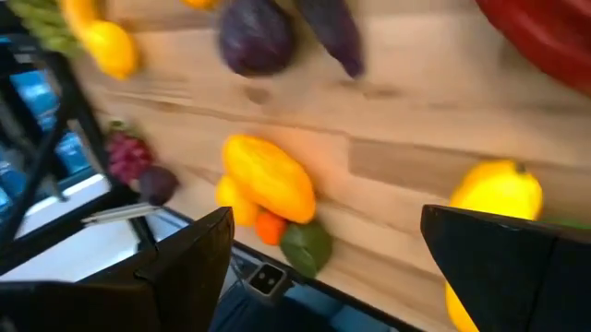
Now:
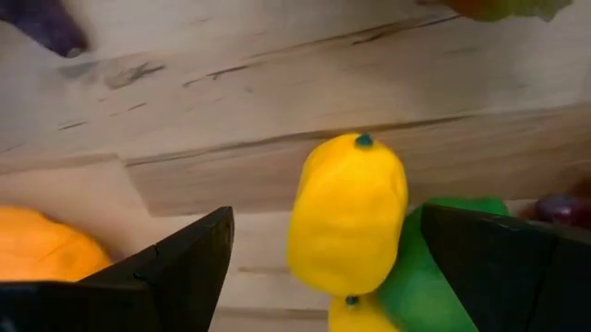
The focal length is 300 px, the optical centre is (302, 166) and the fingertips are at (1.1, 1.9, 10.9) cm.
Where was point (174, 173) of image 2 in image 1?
[376, 152]
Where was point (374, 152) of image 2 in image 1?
[524, 176]
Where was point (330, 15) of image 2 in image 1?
[521, 90]
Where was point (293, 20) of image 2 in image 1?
[495, 87]
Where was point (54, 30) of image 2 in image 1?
[350, 63]
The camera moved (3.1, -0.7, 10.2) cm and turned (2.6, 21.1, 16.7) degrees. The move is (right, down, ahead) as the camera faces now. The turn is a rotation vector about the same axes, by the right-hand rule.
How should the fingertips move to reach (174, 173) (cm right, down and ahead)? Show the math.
In image 1: (376, 152)
Lens distortion: small
With the camera's turn undone = (376, 152) rotated by (-2.6, -21.1, -16.7) degrees = (260, 161)
Parallax in x = 260 - 174 = 86 px
Pixels from centre = 260 - 302 = -42 px
Depth = (focal length · move right - pixels from centre · move ahead) / parallax = (300 · 3.1 - (-42) · 10.2) / 86 = (930 - (-428.4)) / 86 = 1358.4 / 86 = 15.8 cm
Right of the camera = (x - centre x) · depth / focal length = (174 - 302) · 15.8 / 300 = -6.7 cm
Down from the camera = (y - centre y) · depth / focal length = (173 - 166) · 15.8 / 300 = 0.4 cm
From the fingertips = (right, down, depth) - fingertips = (-6.7, 0.4, 15.8) - (1.1, 1.9, 10.9) = (-7.8, -1.5, 4.9) cm
Is that point where the fingertips would close? no
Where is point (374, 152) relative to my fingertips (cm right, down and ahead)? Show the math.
In image 1: (524, 176)
Lens distortion: small
With the camera's turn undone = (524, 176) rotated by (-2.6, -21.1, -16.7) degrees = (382, 148)
Parallax in x = 382 - 374 = 8 px, too small to triangulate
Depth ≈ 10.3 cm
Right of the camera = (x - centre x) · depth / focal length = (374 - 302) · 10.3 / 300 = 2.5 cm
Down from the camera = (y - centre y) · depth / focal length = (152 - 166) · 10.3 / 300 = -0.5 cm
From the fingertips = (right, down, depth) - fingertips = (2.5, -0.5, 10.3) - (1.1, 1.9, 10.9) = (1.4, -2.4, -0.6) cm
Is that point where the fingertips would close? no
